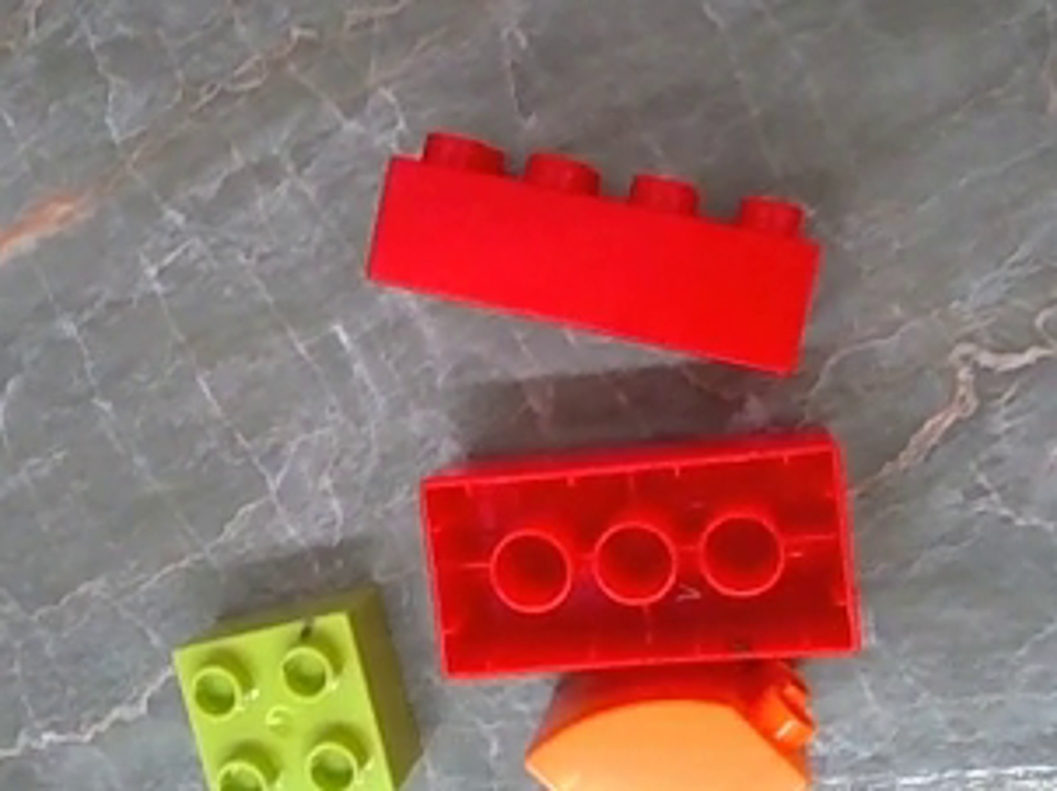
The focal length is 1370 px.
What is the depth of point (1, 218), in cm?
24.7
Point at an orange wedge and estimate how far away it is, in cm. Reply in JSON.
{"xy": [670, 778], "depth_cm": 19.9}
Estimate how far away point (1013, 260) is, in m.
0.21
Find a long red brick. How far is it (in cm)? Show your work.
Location: (593, 257)
Edge pixels: (380, 208), (813, 293)
Size in pixels = sqrt((813 - 380)^2 + (293 - 208)^2) = 441 px
Actual size ≈ 6.3 cm
Depth = focal length * actual size / size in pixels = 1370 * 6.3 / 441 = 19.6 cm
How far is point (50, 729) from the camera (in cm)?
25.2
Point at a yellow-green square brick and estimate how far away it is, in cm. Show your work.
Location: (299, 712)
Edge pixels: (198, 738), (403, 690)
Size in pixels = sqrt((403 - 198)^2 + (738 - 690)^2) = 211 px
Actual size ≈ 3.5 cm
Depth = focal length * actual size / size in pixels = 1370 * 3.5 / 211 = 22.7 cm
